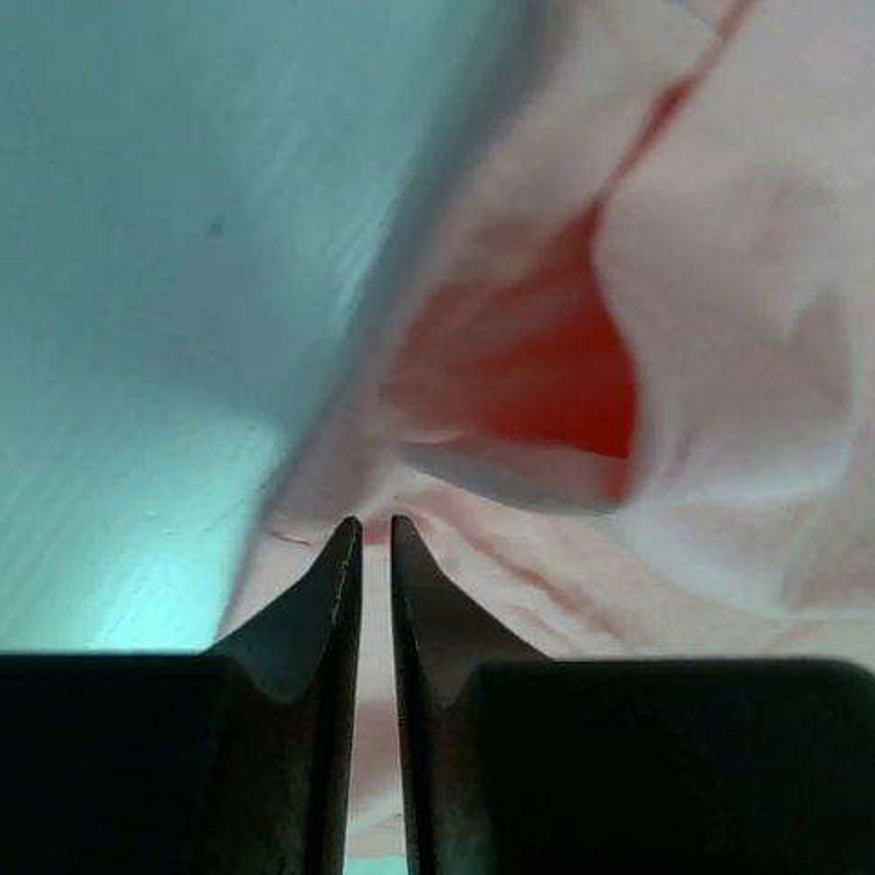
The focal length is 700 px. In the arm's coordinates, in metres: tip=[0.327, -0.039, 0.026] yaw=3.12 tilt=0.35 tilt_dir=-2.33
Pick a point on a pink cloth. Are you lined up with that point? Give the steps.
Pink cloth: pixel (657, 411)
Going straight down, the gripper lands at: (362, 504)
Gap right in the picture ≈ 0.065 m
Gap up in the picture ≈ 0.017 m
Picture right, in the arm's axes = (cos(yaw), sin(yaw)) = (cos(3.12), sin(3.12)) = (-1.000, 0.022)
Picture up, in the arm's axes = (-sin(yaw), cos(yaw)) = (-0.022, -1.000)
Move = gap right × picture right + gap up × picture up = 0.065 × (-1.000, 0.022) + 0.017 × (-0.022, -1.000) = (-0.065, -0.016) m
Target = tip + move = (0.327, -0.039) + (-0.065, -0.016) = (0.262, -0.055) m
Distance to move = √((-0.065)² + (-0.016)²) = 0.067 m
Lined up (within 0.02 m)? 0.067 ≥ 0.02, so no
